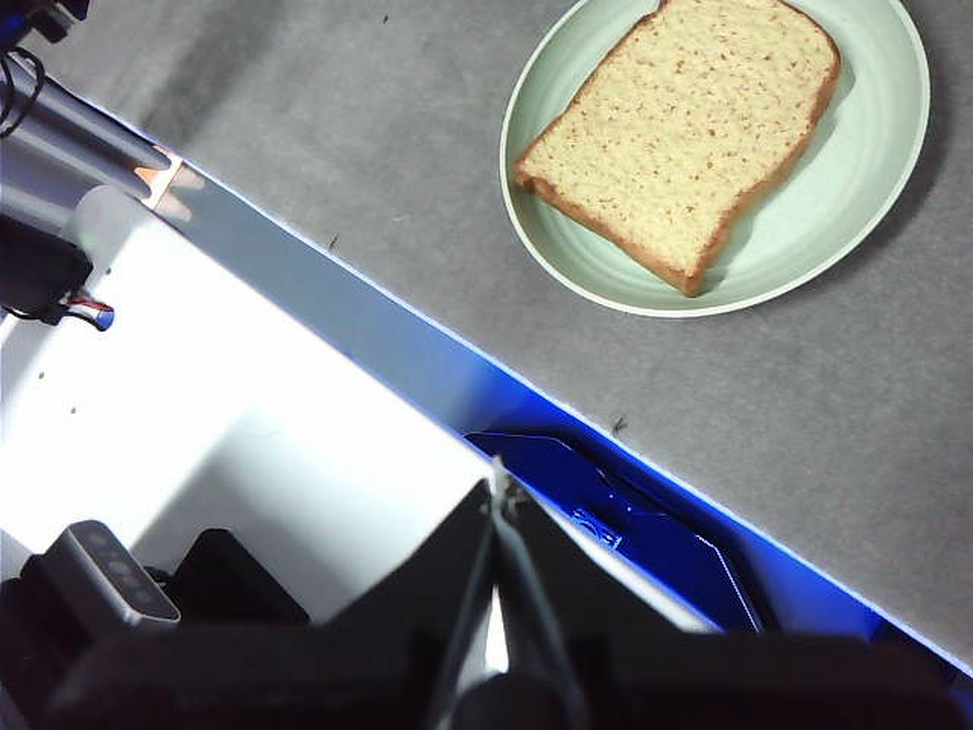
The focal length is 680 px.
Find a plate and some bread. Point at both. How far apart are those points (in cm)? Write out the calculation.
Plate: pixel (856, 166), depth ≈ 31.8 cm
Bread: pixel (697, 113), depth ≈ 33.2 cm
Difference across the image ≈ 7.6 cm
Depth difference = 33.2 - 31.8 = 1.4 cm
Straight-line distance = √(difference across the image² + depth difference²) = √(7.6² + 1.4²) = 7.7 cm
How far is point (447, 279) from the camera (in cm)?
39.6
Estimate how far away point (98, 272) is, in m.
0.527
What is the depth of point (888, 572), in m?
0.282
